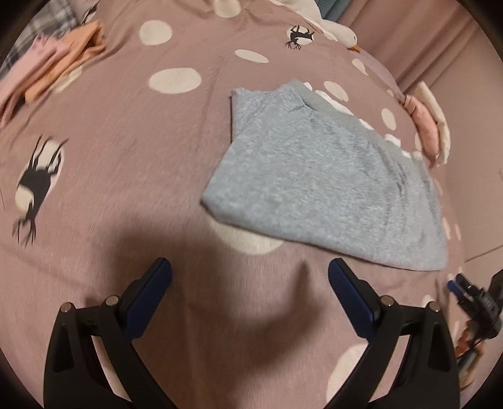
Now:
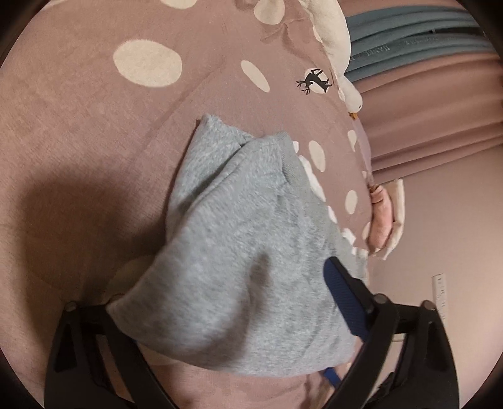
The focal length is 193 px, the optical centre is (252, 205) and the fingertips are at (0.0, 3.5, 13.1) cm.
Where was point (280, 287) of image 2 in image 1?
[338, 175]
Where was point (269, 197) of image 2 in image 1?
[303, 121]
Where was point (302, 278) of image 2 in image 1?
[360, 172]
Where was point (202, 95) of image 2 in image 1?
[223, 83]
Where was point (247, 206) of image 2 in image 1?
[288, 130]
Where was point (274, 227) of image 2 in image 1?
[315, 136]
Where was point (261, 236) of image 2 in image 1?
[306, 142]
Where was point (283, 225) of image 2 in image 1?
[322, 135]
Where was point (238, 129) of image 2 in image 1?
[259, 91]
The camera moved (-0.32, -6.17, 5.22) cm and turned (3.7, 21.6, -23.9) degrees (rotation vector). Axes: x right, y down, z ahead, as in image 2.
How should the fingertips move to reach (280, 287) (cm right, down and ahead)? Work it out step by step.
Match in image 1: (338, 175)
Lens distortion: small
With the camera's turn undone = (338, 175) rotated by (-3.7, -21.6, 23.9) degrees = (264, 209)
Parallax in y = 209 - 287 = -78 px
Pixels from centre = 209 - 205 = 4 px
Depth = (focal length × move down - pixels from centre × move ahead) / parallax = (193 × (-6.17) - 4 × 5.22) / (-78) = (-1190.81 - 20.88) / (-78) = -1211.69 / (-78) = 15.5 cm
Right of the camera ≈ 2.4 cm
Down from the camera ≈ 7.0 cm
Offset = (right, down, depth) - fingertips = (2.4, 7.0, 15.5) - (0.0, 3.5, 13.1) = (2.4, 3.5, 2.4) cm
Would closing now pinch that exact spot? no
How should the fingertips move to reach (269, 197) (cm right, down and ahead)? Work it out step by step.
Match in image 1: (303, 121)
Lens distortion: too large to triangulate
Depth by eye ≈ 17.2 cm
Right of the camera = (x - centre x) × depth / focal length = (269 - 252) × 17.2 / 193 = 1.5 cm
Down from the camera = (y - centre y) × depth / focal length = (197 - 205) × 17.2 / 193 = -0.7 cm
Offset = (right, down, depth) - fingertips = (1.5, -0.7, 17.2) - (0.0, 3.5, 13.1) = (1.5, -4.2, 4.1) cm
Would closing now pinch that exact spot? no
